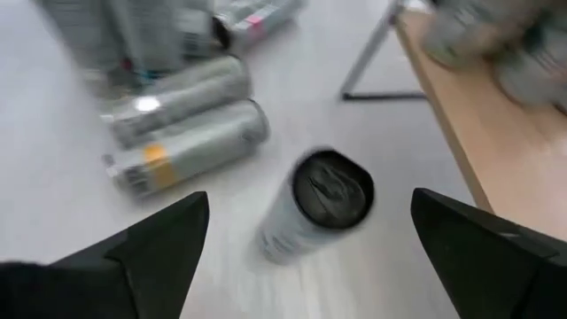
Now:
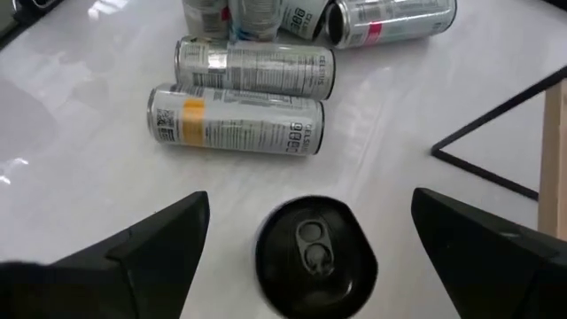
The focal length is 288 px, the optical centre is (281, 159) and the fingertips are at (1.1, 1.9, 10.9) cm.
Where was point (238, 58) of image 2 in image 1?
[166, 94]
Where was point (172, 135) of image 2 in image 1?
[145, 185]
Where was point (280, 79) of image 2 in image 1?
[207, 96]
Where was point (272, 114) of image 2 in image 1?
[219, 126]
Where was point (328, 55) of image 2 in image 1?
[233, 60]
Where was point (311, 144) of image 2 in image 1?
[261, 134]
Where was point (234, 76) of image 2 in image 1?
[169, 111]
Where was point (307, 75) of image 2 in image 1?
[227, 83]
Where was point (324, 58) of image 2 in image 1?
[233, 63]
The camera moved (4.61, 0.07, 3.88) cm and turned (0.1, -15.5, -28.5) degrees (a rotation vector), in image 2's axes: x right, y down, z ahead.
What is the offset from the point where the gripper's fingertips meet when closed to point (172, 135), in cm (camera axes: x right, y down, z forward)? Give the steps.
Match in image 1: (145, 185)
Lens distortion: small
Corrected for the turn = (145, 185) rotated by (-0.1, 15.5, 28.5) degrees = (232, 139)
Shift in x = 232 - 172 = 60 px
Pixels from centre = 232 - 281 = -49 px
Depth = (focal length · move right - pixels from centre · move ahead) / shift = (288 · 4.61 - (-49) · 3.88) / 60 = (1327.68 - (-190.12)) / 60 = 1517.8 / 60 = 25.3 cm
Right of the camera ≈ -9.7 cm
Down from the camera ≈ -2.2 cm
Offset = (right, down, depth) - fingertips = (-9.7, -2.2, 25.3) - (1.1, 1.9, 10.9) = (-10.8, -4.1, 14.4) cm
Between the fingers? no
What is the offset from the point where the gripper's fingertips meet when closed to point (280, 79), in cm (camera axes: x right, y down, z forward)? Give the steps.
Match in image 1: (207, 96)
Lens distortion: small
Corrected for the turn = (207, 96) rotated by (-0.1, 15.5, 28.5) degrees = (321, 89)
Shift in x = 321 - 280 = 41 px
Pixels from centre = 321 - 281 = 40 px
Depth = (focal length · move right - pixels from centre · move ahead) / shift = (288 · 4.61 - 40 · 3.88) / 41 = (1327.68 - 155.2) / 41 = 1172.48 / 41 = 28.6 cm
Right of the camera = (x - centre x) · depth / focal length = (280 - 281) · 28.6 / 288 = -0.1 cm
Down from the camera = (y - centre y) · depth / focal length = (79 - 159) · 28.6 / 288 = -7.9 cm
Offset = (right, down, depth) - fingertips = (-0.1, -7.9, 28.6) - (1.1, 1.9, 10.9) = (-1.2, -9.8, 17.7) cm
Between the fingers? no
